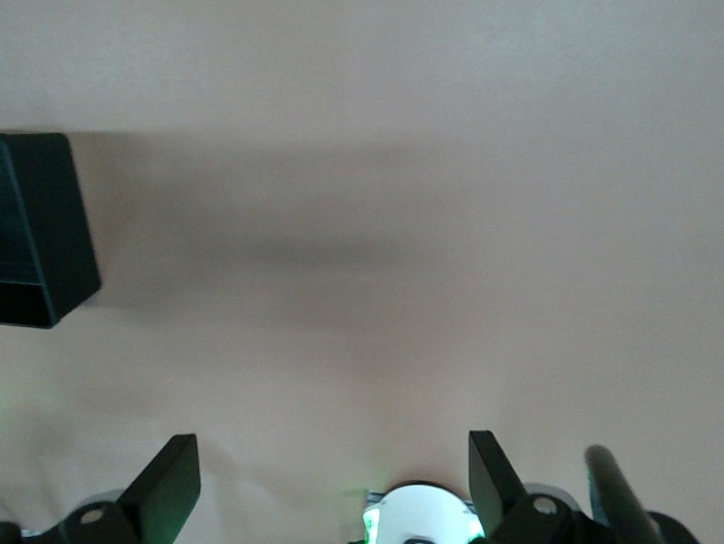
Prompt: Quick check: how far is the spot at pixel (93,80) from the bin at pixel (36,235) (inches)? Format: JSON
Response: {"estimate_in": 7.8}

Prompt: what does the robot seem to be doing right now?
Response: it's hard to tell, since the gripper doesn't seem to be holding anything and is just over a mostly bare surface.

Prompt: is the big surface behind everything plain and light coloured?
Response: yes, it's a plain pale beige or greyish surface.

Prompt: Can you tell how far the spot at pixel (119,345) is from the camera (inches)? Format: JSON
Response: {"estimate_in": 27.7}

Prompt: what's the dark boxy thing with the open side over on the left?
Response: it looks like a black open box or bin, only partly in view.

